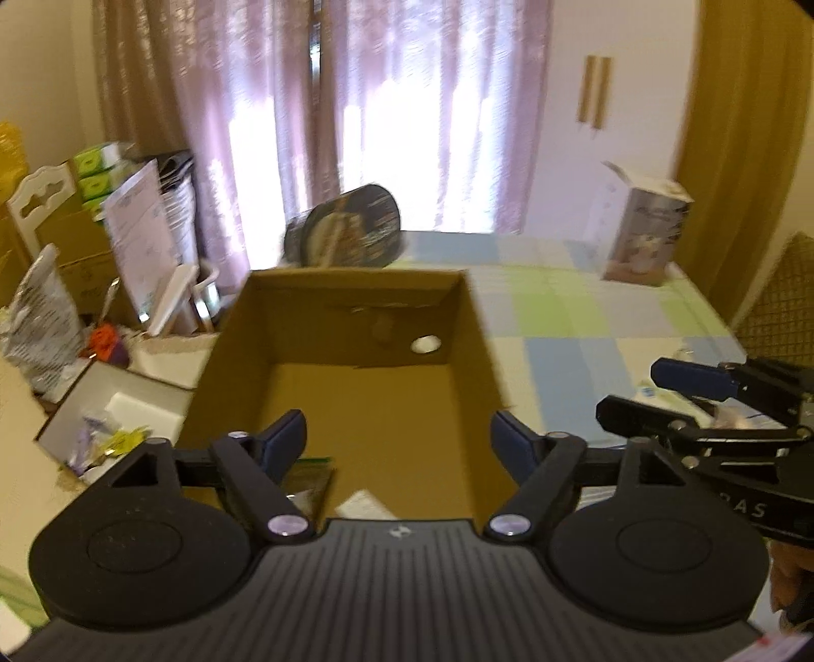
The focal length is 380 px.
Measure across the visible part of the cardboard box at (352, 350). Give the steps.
True span: about 21.3 cm
Endpoints: (344, 500), (357, 268)
Span in the image = sqrt((357 - 344)^2 + (500 - 268)^2) = 232 px
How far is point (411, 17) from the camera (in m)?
1.03
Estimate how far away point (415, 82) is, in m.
1.20
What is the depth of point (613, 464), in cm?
8.2
